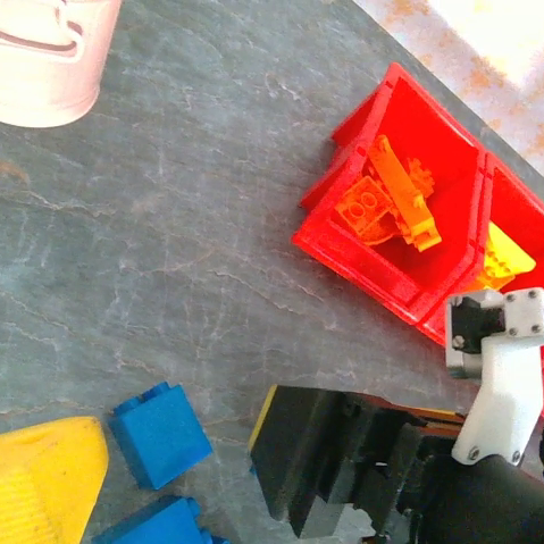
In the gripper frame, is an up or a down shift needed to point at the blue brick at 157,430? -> down
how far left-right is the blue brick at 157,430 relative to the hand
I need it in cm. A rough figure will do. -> left 8 cm
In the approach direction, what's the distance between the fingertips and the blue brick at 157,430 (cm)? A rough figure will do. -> 9 cm
